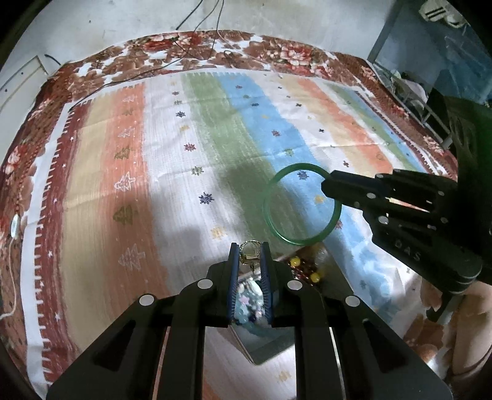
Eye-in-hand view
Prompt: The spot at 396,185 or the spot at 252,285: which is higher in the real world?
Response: The spot at 396,185.

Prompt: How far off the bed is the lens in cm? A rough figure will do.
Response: About 26 cm.

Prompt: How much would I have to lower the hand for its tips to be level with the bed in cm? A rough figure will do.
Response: About 13 cm.

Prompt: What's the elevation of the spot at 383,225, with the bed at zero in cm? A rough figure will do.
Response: About 19 cm.

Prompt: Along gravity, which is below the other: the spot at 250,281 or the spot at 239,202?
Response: The spot at 239,202.

